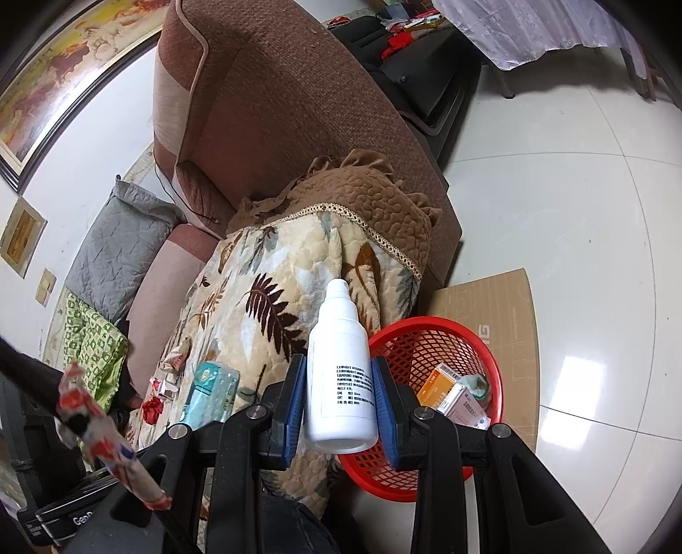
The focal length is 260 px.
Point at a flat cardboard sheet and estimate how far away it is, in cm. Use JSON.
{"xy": [490, 294], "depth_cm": 42.6}
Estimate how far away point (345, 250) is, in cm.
35.7
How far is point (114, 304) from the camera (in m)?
0.776
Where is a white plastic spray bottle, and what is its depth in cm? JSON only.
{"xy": [339, 384], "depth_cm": 9.9}
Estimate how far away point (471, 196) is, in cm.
75.6
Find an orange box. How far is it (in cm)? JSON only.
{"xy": [439, 382], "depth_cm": 34.1}
